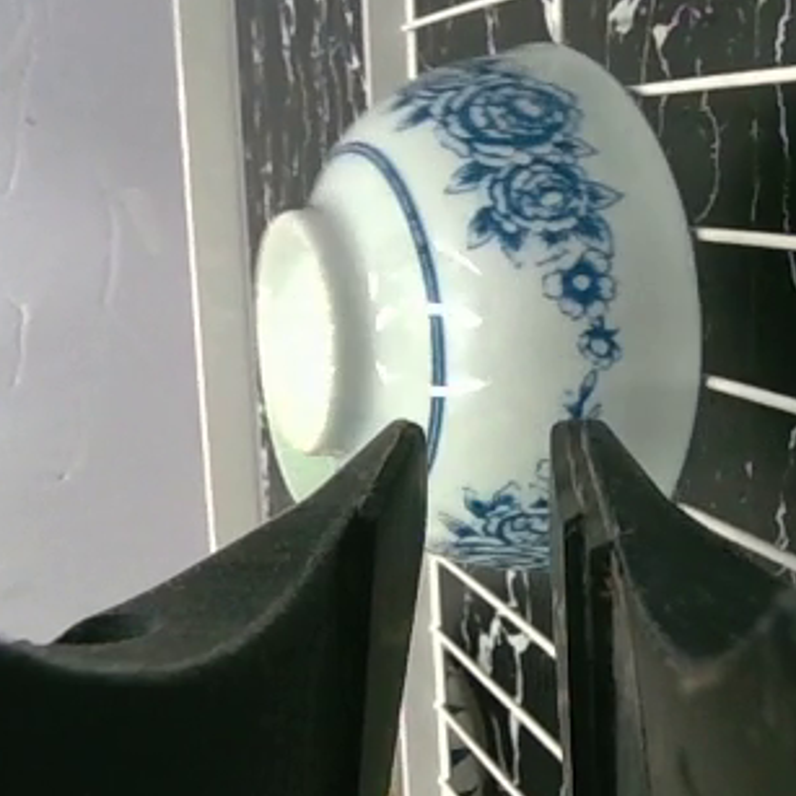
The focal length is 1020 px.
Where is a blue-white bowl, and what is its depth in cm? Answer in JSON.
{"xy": [480, 281], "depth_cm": 17.4}
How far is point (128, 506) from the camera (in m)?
0.715
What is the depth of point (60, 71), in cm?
64.2
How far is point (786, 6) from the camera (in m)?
0.222
